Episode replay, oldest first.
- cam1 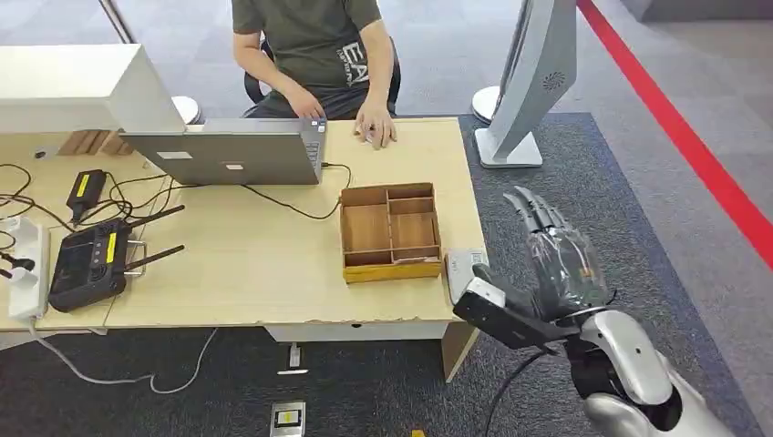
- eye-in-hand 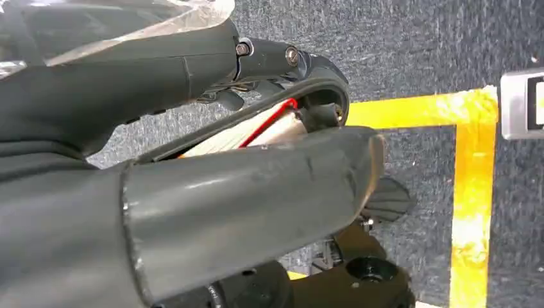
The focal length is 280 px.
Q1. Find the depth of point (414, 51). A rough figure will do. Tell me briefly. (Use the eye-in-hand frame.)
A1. The range from the camera to point (414, 51) is 58 centimeters.

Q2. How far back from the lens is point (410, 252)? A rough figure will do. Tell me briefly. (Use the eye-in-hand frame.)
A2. The depth of point (410, 252) is 63 centimeters.

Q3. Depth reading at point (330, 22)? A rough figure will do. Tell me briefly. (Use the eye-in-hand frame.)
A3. The image puts point (330, 22) at a depth of 65 centimeters.

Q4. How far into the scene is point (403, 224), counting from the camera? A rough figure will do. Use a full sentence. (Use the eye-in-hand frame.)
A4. From where the picture was taken, point (403, 224) is about 63 centimeters away.

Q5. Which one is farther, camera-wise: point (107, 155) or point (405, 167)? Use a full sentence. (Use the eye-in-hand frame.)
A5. From the camera's viewpoint, the farther of point (107, 155) and point (405, 167) is point (107, 155).

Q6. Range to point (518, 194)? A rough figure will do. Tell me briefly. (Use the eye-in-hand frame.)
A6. Point (518, 194) is at a depth of 53 centimeters.

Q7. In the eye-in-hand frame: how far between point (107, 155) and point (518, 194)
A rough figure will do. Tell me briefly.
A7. The Euclidean distance from point (107, 155) to point (518, 194) measures 125 centimeters.

